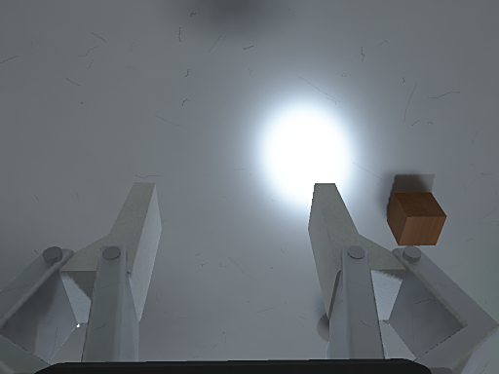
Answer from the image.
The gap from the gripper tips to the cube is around 7.3 inches.
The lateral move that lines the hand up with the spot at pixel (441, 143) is 5.5 inches to the right.
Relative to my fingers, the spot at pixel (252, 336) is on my right.
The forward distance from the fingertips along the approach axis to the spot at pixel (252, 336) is 5.1 inches.
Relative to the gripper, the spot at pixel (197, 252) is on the left.
